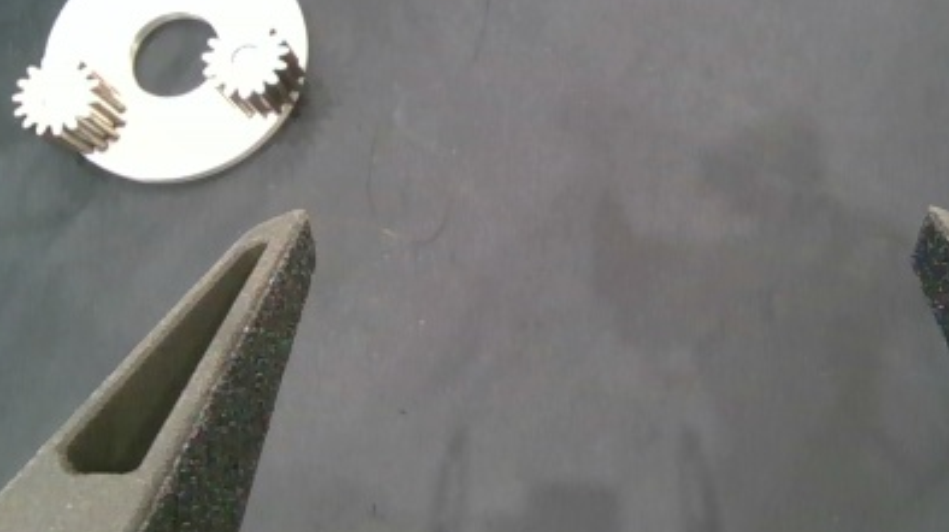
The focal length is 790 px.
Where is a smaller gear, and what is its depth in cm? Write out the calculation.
Location: (68, 109)
Endpoints: (52, 141), (88, 67)
Size in the image = sqrt((88 - 52)^2 + (141 - 67)^2) = 82 px
Real size ≈ 4.0 cm
Distance = focal length * real size / size in the image = 790 * 4.0 / 82 = 38.5 cm
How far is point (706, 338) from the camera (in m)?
0.37
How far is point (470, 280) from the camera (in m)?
0.39
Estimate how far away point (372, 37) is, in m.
0.42
